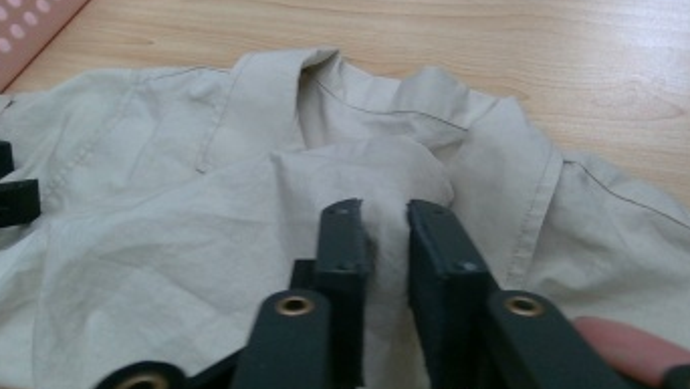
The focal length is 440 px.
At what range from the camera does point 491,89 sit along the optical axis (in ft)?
0.760

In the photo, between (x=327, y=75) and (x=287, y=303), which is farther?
(x=327, y=75)

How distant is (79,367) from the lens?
18.7 cm

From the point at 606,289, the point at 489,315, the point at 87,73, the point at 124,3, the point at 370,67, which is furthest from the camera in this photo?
the point at 124,3

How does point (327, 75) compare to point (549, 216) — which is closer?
point (549, 216)

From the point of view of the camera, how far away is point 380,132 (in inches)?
8.75

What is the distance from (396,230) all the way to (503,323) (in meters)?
0.040

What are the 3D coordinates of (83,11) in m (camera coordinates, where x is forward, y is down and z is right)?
(0.371, -0.154, -0.218)

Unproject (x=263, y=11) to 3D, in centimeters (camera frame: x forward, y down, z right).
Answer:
(31.3, -12.9, -5.8)

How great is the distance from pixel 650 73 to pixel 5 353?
337 millimetres

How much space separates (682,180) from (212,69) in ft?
0.811

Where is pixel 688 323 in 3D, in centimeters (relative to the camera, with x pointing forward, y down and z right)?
(15.4, 4.6, 12.4)

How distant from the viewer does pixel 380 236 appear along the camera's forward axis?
0.103m

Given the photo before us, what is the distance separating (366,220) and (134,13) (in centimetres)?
33.3

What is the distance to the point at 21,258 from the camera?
0.713 ft

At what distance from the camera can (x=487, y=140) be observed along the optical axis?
202 millimetres

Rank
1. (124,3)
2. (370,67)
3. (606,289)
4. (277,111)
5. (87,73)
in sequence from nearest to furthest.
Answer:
(606,289) → (277,111) → (370,67) → (87,73) → (124,3)

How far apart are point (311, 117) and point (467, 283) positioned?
0.179 metres

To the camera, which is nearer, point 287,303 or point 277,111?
point 287,303

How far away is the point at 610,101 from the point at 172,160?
22.9cm

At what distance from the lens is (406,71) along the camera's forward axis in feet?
0.824

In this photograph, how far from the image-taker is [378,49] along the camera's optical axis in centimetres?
26.7

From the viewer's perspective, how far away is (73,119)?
29.0cm
